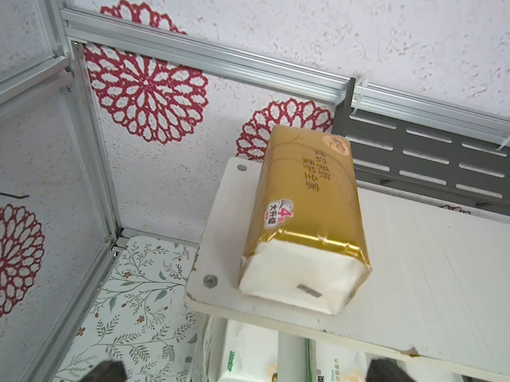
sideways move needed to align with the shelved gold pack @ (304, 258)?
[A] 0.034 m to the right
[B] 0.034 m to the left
[A]
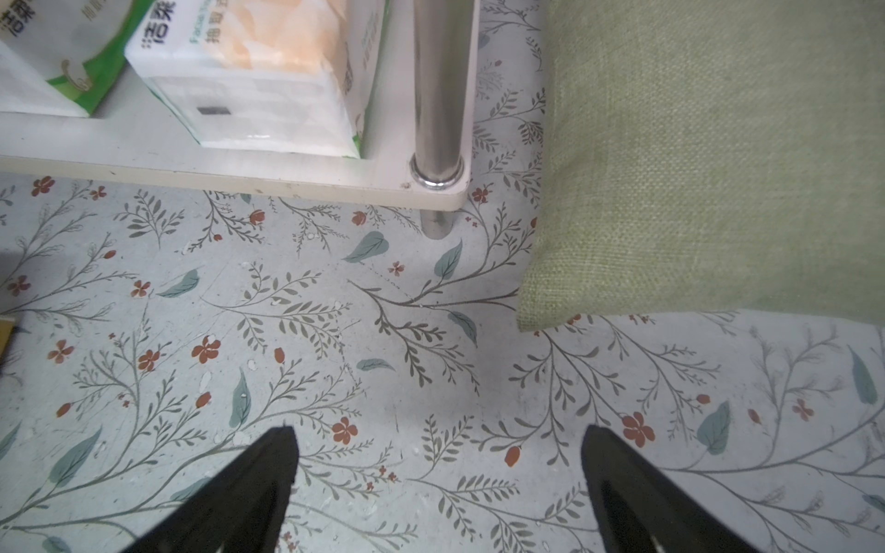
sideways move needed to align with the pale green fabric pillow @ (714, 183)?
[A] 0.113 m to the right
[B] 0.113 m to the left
[A]
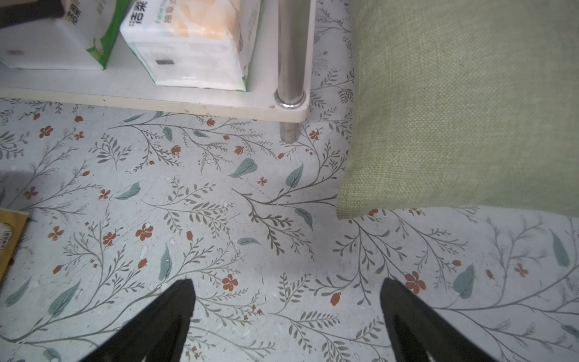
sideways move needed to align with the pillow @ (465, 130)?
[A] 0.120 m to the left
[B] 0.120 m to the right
[B]
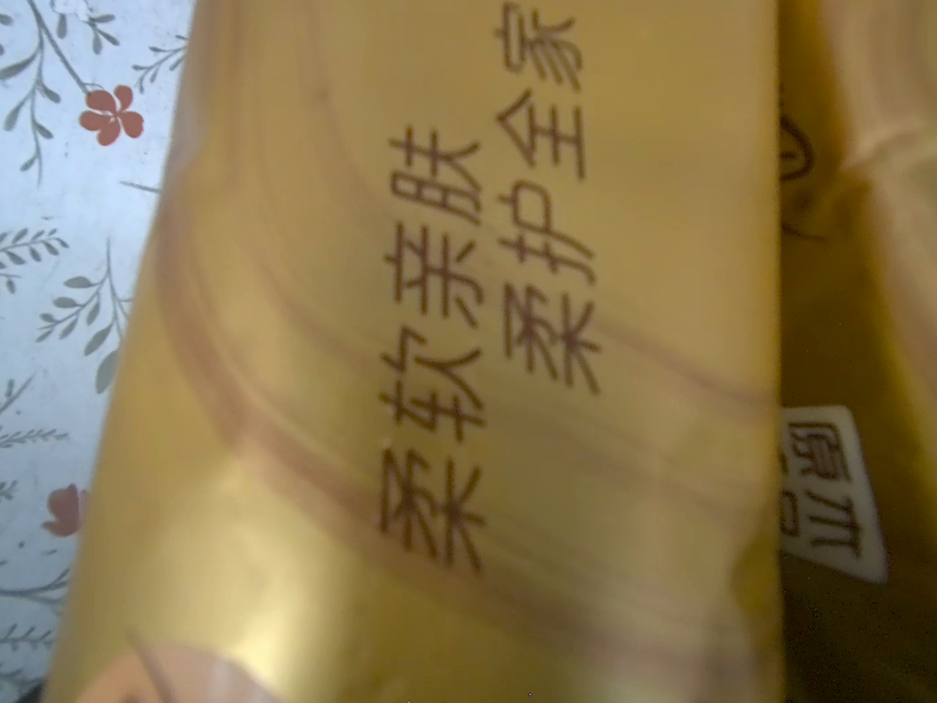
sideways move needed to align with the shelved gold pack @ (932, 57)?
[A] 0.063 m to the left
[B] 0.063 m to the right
[B]
